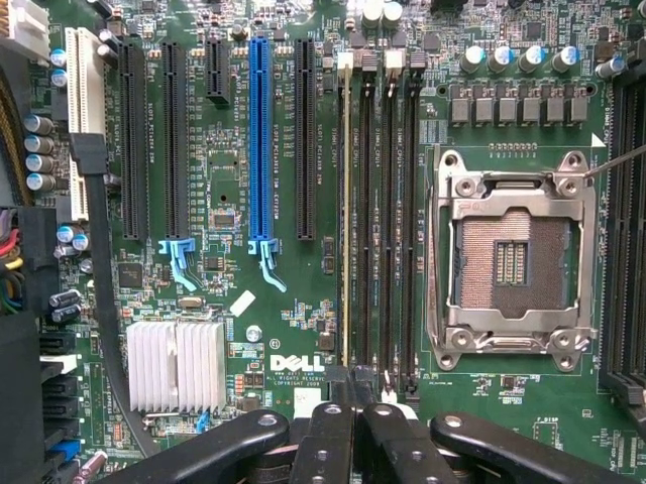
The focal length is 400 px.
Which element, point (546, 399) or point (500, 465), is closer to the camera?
point (500, 465)

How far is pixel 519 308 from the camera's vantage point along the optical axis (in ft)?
0.607

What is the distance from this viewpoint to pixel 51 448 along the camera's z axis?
0.642ft

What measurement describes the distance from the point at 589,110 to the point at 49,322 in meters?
0.283

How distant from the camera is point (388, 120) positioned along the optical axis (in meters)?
0.184

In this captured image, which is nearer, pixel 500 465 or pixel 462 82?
pixel 500 465

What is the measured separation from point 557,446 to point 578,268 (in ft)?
0.288

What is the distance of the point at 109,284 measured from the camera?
0.629ft

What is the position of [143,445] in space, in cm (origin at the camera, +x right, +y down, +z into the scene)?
(-8.7, 9.7, 19.2)

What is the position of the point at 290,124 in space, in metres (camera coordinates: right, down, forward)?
(-0.015, -0.058, 0.189)

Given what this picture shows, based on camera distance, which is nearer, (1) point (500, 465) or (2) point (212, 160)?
(1) point (500, 465)

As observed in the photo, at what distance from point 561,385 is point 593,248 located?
68mm

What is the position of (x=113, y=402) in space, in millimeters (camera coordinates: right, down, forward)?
(-107, 80, 202)

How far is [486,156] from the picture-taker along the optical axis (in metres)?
0.185

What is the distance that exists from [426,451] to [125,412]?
0.543 feet

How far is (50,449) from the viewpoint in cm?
19.5

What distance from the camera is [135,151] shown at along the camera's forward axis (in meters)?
0.186

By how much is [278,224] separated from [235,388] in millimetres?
85

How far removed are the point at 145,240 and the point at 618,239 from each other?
0.224 meters

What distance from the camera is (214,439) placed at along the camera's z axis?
0.091 meters

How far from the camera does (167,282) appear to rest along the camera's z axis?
0.196m
